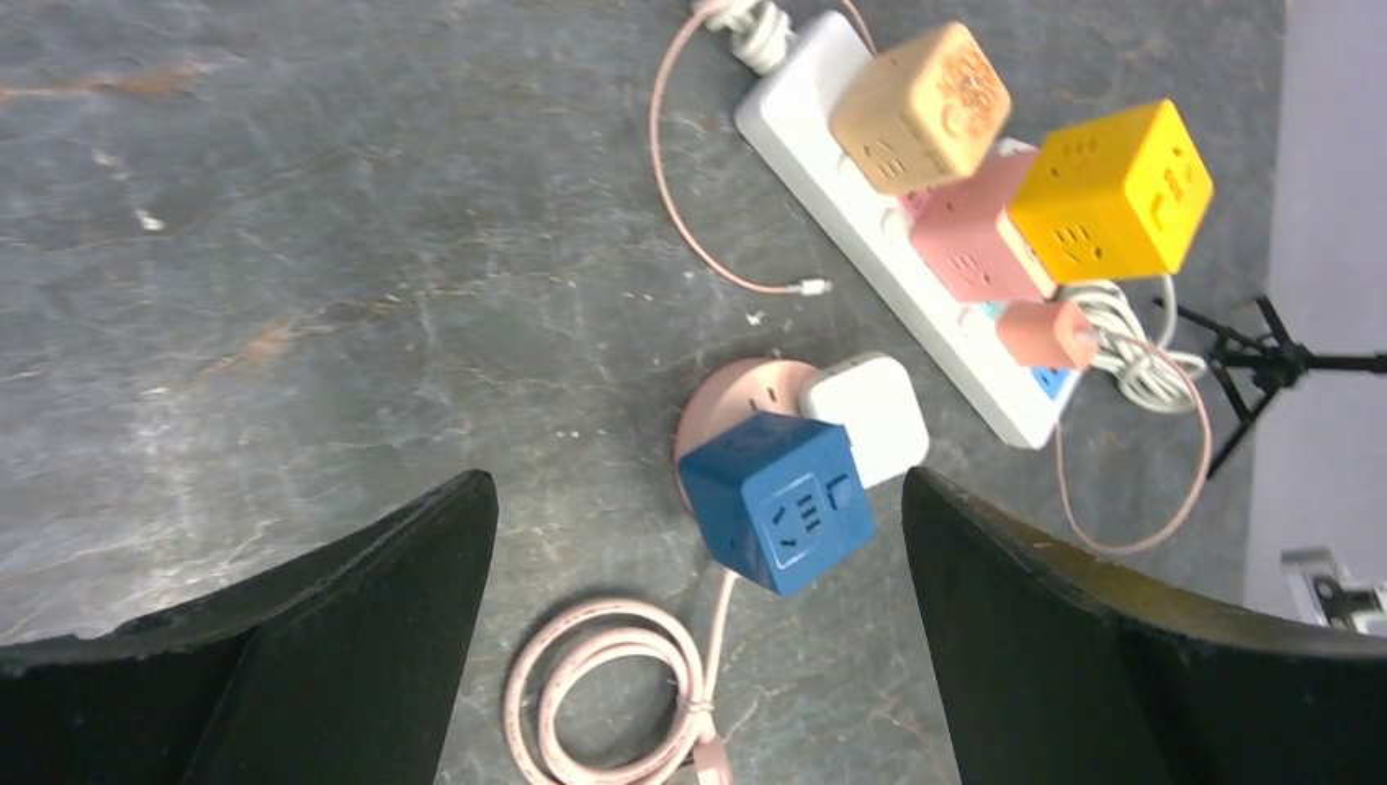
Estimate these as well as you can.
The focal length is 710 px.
Prompt: I'm wondering whether the blue cube is less wide than 0.05 m. Write 1 for yes and 0 for no.
Response: 0

Prompt: Which sits in front relative to the camera, the blue cube or the white adapter @ (859, 393)?
Response: the blue cube

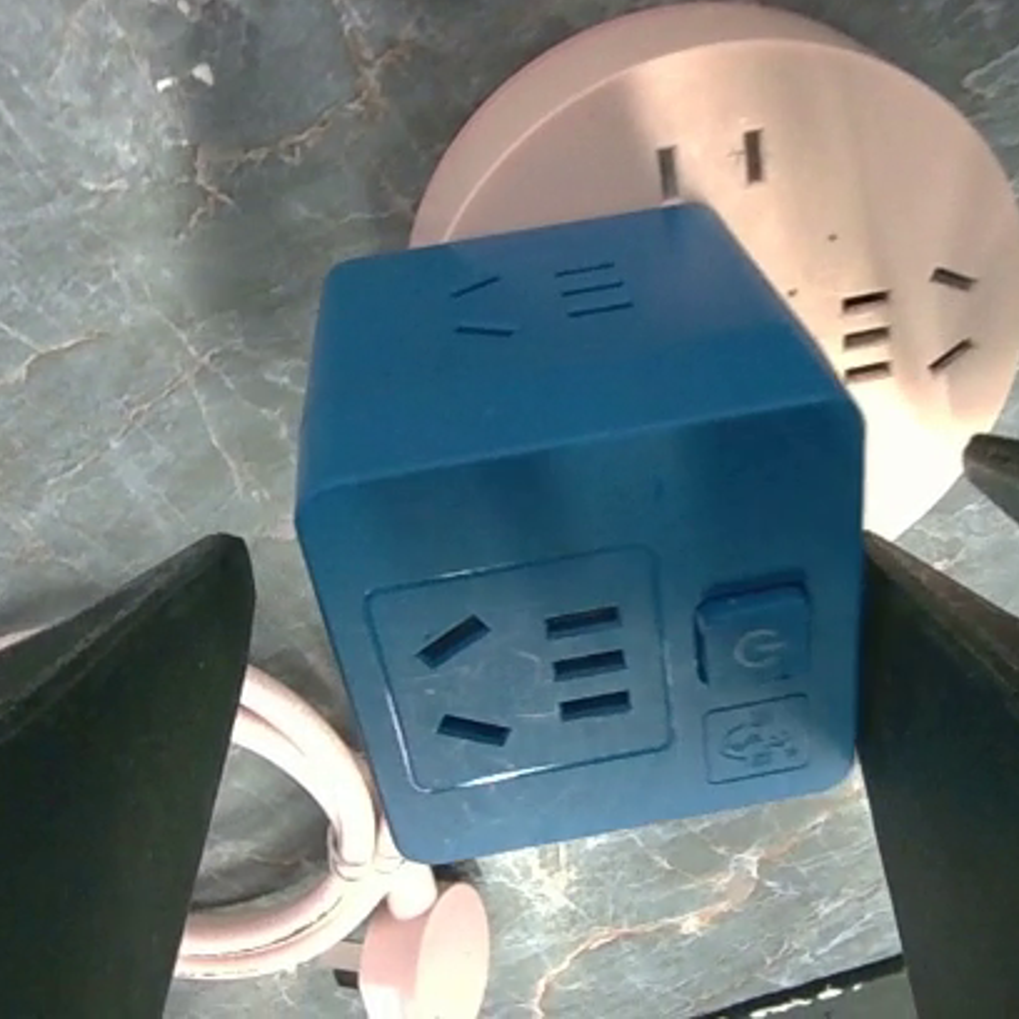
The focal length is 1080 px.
Prompt: I'm wondering whether the blue cube plug is less wide than 0.034 m. Write 1 for yes and 0 for no.
Response: 0

Prompt: Which sits in front relative to the camera, the white adapter @ (715, 106) or the blue cube plug?
Response: the blue cube plug

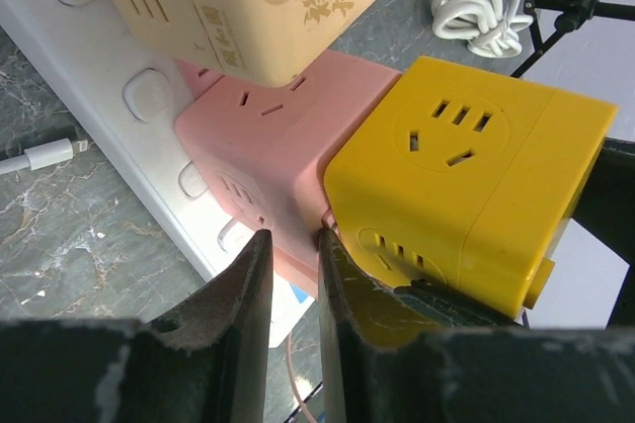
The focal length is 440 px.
Prompt: I'm wondering whether the socket @ (459, 169) is less wide than 0.14 m. Write 1 for yes and 0 for no.
Response: 1

